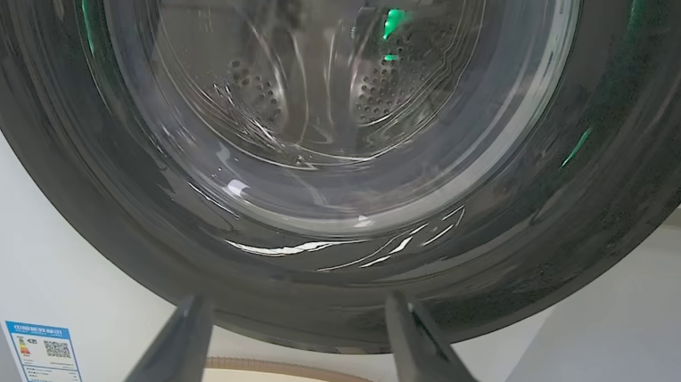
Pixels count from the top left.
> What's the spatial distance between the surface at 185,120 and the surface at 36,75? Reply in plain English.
As the crow flies, the surface at 185,120 to the surface at 36,75 is 0.11m.
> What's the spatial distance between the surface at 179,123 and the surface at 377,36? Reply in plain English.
As the crow flies, the surface at 179,123 to the surface at 377,36 is 0.17m.
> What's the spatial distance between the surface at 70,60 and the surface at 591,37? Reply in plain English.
As the crow flies, the surface at 70,60 to the surface at 591,37 is 0.35m.
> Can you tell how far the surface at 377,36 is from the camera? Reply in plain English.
The scene depth at the surface at 377,36 is 0.36m.
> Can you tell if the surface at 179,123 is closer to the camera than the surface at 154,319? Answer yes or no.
yes
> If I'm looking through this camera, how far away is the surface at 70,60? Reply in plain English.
The surface at 70,60 lies at roughly 0.30m from the camera.
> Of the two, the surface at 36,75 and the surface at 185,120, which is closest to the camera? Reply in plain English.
In the comparison between the surface at 36,75 and the surface at 185,120, the closer to the camera is the surface at 36,75.
